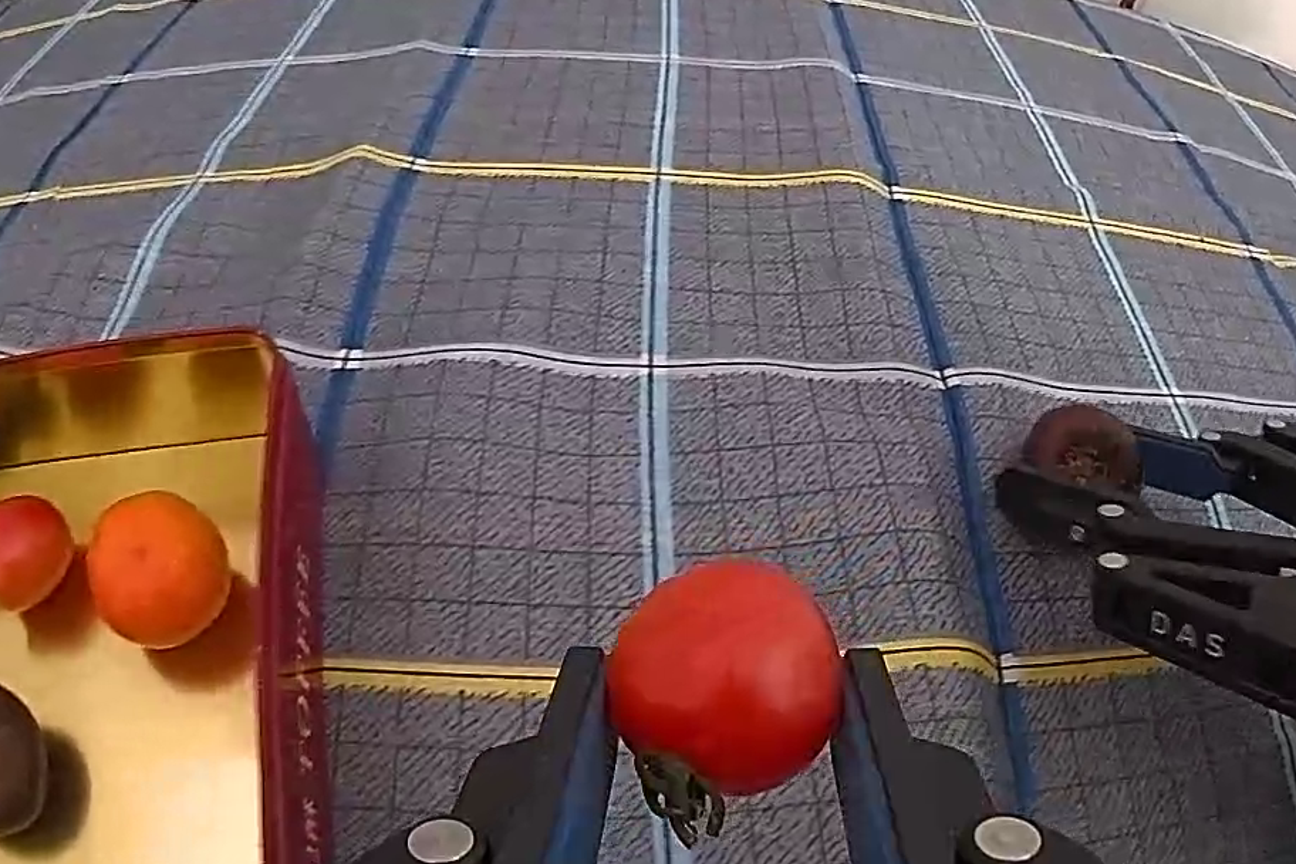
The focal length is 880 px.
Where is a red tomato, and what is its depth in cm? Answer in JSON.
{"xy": [726, 674], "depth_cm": 10.0}
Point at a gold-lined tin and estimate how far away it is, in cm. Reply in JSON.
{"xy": [23, 397], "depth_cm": 20.0}
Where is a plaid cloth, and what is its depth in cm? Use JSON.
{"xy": [591, 283], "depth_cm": 30.7}
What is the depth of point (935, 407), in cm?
29.3
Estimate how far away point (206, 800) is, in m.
0.180
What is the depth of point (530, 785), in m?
0.086
